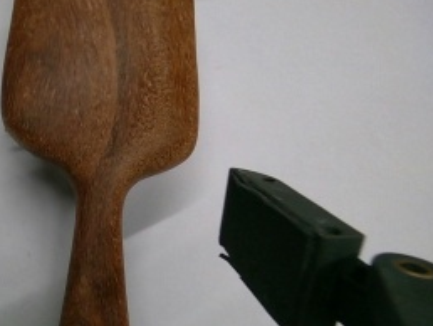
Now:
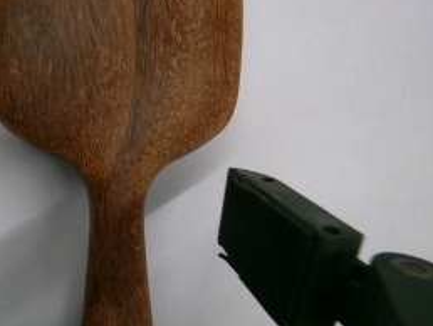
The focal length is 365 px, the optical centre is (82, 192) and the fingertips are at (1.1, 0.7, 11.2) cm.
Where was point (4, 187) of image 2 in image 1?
[5, 203]
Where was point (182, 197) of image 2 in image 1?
[157, 226]
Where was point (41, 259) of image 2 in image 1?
[31, 266]
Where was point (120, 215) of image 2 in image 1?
[101, 208]
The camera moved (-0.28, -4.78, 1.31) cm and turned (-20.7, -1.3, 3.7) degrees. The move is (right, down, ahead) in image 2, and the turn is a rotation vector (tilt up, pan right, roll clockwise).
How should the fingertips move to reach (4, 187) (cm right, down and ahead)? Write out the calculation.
Match in image 1: (5, 203)
Lens distortion: small
With the camera's turn undone = (5, 203) rotated by (20.7, 1.3, -3.7) degrees = (6, 72)
Shift in y = 72 - 187 = -115 px
Pixels from centre = 72 - 192 = -120 px
Depth = (focal length * move down - pixels from centre * move ahead) / shift = (365 * (-4.78) - (-120) * 1.31) / (-115) = (-1744.7 - (-157.2)) / (-115) = -1587.5 / (-115) = 13.8 cm
Right of the camera = (x - centre x) * depth / focal length = (4 - 82) * 13.8 / 365 = -2.9 cm
Down from the camera = (y - centre y) * depth / focal length = (187 - 192) * 13.8 / 365 = -0.2 cm
Offset = (right, down, depth) - fingertips = (-2.9, -0.2, 13.8) - (1.1, 0.7, 11.2) = (-4.0, -0.9, 2.6) cm
Between the fingers? no
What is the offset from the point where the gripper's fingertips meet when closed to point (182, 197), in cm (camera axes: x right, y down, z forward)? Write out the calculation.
Match in image 1: (157, 226)
Lens distortion: small
With the camera's turn undone = (157, 226) rotated by (20.7, 1.3, -3.7) degrees = (166, 86)
Shift in y = 86 - 197 = -111 px
Pixels from centre = 86 - 192 = -106 px
Depth = (focal length * move down - pixels from centre * move ahead) / shift = (365 * (-4.78) - (-106) * 1.31) / (-111) = (-1744.7 - (-138.86)) / (-111) = -1605.84 / (-111) = 14.5 cm
Right of the camera = (x - centre x) * depth / focal length = (182 - 82) * 14.5 / 365 = 4.0 cm
Down from the camera = (y - centre y) * depth / focal length = (197 - 192) * 14.5 / 365 = 0.2 cm
Offset = (right, down, depth) - fingertips = (4.0, 0.2, 14.5) - (1.1, 0.7, 11.2) = (2.9, -0.5, 3.3) cm
Between the fingers? no
